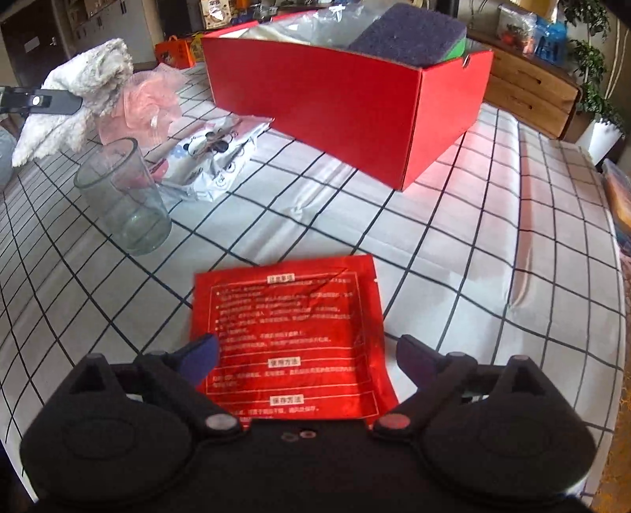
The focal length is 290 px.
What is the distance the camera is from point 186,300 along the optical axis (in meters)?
0.180

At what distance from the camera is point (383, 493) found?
38 millimetres

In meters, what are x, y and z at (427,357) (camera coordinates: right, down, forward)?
(0.045, 0.033, 0.101)

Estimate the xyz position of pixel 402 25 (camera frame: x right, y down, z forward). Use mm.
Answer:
(74, -191, 163)

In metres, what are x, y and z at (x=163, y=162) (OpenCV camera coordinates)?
(-0.134, -0.098, 0.235)

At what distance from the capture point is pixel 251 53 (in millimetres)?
214

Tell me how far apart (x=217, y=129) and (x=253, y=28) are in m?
0.112

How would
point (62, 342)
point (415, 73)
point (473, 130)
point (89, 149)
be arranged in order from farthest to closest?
1. point (89, 149)
2. point (473, 130)
3. point (62, 342)
4. point (415, 73)

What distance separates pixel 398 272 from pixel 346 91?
13.5cm

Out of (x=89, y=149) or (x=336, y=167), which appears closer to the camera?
(x=336, y=167)

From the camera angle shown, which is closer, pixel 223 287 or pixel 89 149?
pixel 223 287

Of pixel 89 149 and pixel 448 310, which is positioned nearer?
pixel 448 310

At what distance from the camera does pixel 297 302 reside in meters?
0.172

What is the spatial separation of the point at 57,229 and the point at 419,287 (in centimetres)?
35.2

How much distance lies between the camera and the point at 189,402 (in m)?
0.063

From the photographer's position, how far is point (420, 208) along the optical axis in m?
0.216

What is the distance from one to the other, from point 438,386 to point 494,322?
4.77 inches

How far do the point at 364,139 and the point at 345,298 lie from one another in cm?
12.6

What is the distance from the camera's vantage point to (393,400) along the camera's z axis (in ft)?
0.452

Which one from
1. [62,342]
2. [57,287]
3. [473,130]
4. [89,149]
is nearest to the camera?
[62,342]

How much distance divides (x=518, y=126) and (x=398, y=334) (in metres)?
0.383

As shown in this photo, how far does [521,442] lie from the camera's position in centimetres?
4.0

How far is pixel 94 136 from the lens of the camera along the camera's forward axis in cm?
34.7
